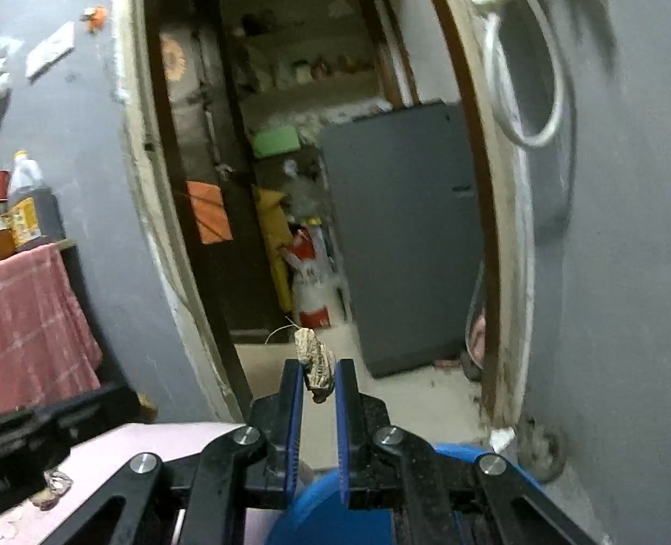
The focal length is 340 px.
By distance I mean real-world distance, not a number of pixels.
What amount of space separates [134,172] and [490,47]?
683 millimetres

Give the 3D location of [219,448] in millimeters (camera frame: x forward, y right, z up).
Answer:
(70, -28, -43)

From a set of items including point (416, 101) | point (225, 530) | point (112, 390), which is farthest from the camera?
point (416, 101)

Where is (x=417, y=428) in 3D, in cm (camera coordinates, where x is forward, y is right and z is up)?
(87.5, 24.5, -44.8)

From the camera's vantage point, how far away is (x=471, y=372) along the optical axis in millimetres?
1019

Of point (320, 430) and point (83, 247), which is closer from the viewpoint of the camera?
point (83, 247)

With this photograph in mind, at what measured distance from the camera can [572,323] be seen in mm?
596

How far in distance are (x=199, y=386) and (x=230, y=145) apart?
103.6 cm

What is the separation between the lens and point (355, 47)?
1.591 meters

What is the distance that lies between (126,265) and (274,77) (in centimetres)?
150.7

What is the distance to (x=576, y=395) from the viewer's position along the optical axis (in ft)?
1.899

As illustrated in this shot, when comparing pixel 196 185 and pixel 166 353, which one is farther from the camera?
pixel 196 185

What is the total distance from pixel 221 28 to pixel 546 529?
5.947ft

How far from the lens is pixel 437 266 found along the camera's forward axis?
1.015 meters

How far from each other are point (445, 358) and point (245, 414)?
0.707 meters

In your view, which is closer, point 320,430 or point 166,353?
point 166,353

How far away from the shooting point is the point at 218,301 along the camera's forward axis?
0.784 metres

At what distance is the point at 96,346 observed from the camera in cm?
59.8

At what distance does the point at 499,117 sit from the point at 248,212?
3.744ft

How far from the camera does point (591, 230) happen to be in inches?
19.43

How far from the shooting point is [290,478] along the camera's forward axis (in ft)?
0.215

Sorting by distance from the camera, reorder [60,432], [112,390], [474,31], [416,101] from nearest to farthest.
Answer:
1. [60,432]
2. [112,390]
3. [474,31]
4. [416,101]

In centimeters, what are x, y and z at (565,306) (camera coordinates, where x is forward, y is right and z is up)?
(62.0, 51.9, -6.8)
